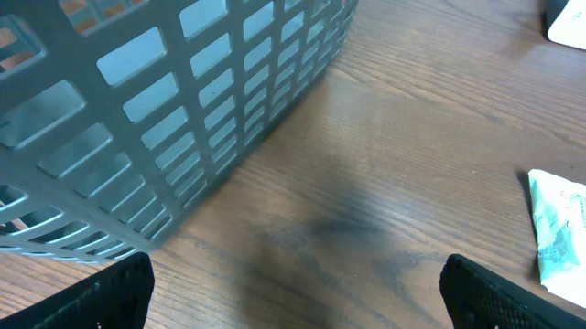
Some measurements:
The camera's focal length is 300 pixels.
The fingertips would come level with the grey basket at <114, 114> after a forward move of 42 millimetres.
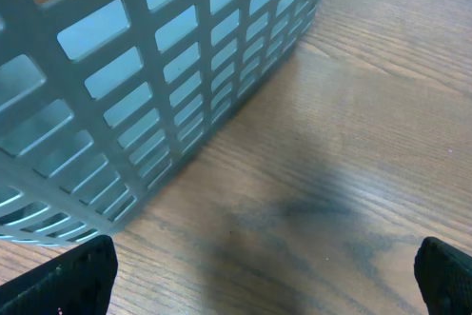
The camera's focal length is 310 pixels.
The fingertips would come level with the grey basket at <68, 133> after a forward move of 44 millimetres.
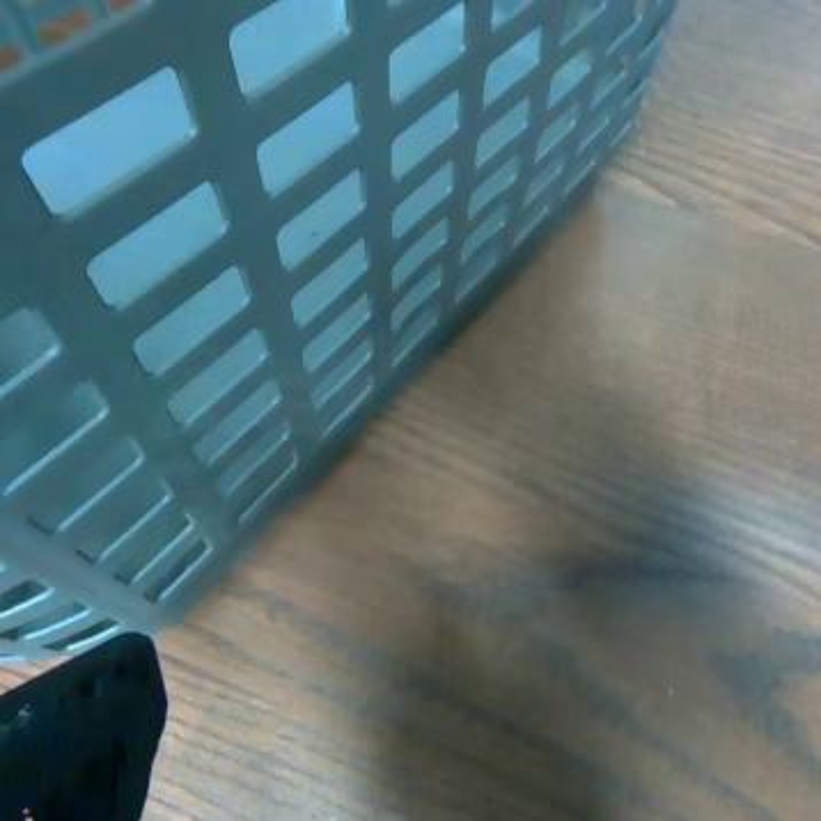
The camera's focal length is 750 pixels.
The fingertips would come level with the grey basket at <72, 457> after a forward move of 52 millimetres.
